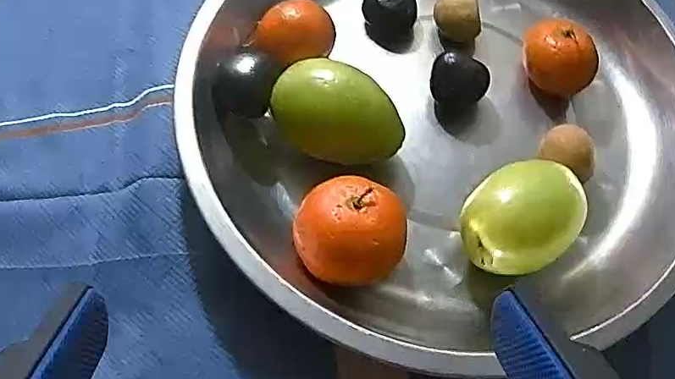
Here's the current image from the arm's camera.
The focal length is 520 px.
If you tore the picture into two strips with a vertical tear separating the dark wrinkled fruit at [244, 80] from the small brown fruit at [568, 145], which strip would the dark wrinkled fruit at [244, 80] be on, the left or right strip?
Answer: left
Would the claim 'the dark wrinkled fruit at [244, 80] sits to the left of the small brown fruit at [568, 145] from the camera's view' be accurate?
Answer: yes
